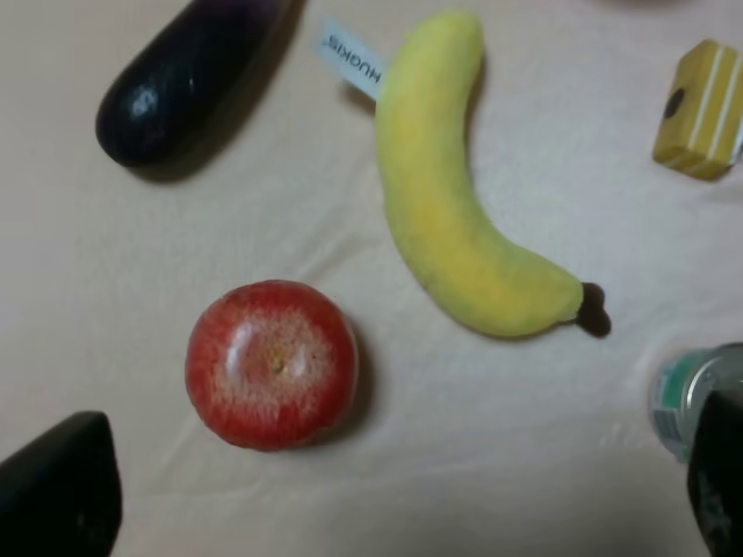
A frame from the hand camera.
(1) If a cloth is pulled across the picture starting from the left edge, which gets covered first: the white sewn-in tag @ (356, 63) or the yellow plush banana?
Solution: the white sewn-in tag
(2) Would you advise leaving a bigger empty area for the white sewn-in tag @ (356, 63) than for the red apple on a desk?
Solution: no
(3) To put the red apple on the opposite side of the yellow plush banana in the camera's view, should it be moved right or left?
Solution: right
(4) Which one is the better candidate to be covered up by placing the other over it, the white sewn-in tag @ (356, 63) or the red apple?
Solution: the white sewn-in tag
